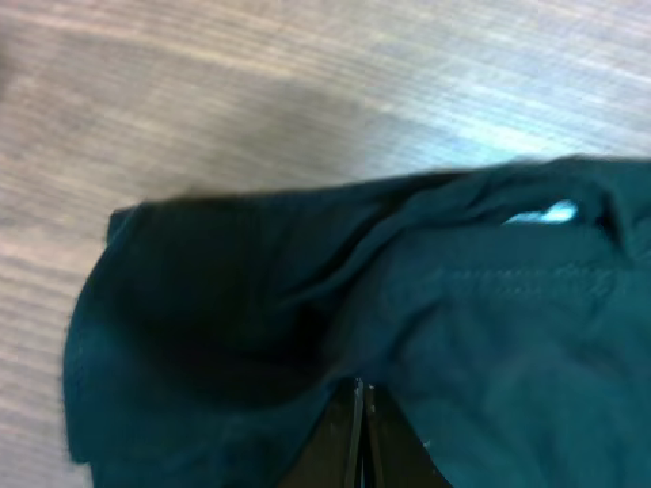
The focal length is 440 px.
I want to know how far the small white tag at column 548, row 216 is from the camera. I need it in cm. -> Approximately 18.2 cm.
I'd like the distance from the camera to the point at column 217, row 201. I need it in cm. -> Approximately 19.4 cm.
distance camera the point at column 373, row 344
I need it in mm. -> Approximately 187 mm.
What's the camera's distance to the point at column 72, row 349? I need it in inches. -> Approximately 7.9 in.
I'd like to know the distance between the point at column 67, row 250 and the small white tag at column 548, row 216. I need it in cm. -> Approximately 20.9 cm.
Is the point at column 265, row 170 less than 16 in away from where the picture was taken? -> Yes.
